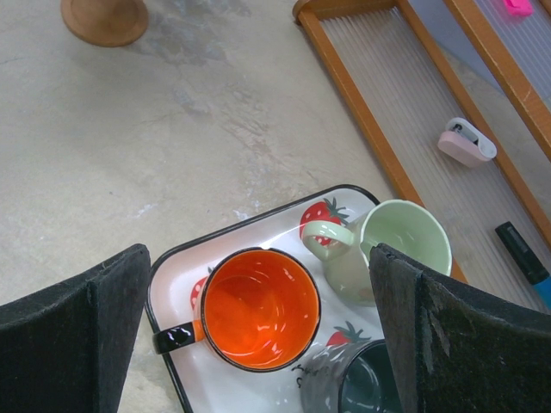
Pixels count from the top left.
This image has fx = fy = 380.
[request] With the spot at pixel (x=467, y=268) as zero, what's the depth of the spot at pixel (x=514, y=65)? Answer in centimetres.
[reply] -10.1 cm
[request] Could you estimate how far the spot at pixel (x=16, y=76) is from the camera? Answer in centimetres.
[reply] 35.7 cm
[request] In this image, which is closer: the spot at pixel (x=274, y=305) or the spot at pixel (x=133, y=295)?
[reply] The spot at pixel (x=133, y=295)
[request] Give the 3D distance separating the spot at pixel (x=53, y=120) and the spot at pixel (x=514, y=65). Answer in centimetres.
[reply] 42.7 cm
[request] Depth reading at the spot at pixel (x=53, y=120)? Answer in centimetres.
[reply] 35.4 cm
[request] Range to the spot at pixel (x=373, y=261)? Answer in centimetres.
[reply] 14.8 cm
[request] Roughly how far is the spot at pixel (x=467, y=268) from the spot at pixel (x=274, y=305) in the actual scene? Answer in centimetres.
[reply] 24.6 cm
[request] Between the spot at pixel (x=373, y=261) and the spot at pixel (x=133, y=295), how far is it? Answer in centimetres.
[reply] 9.1 cm
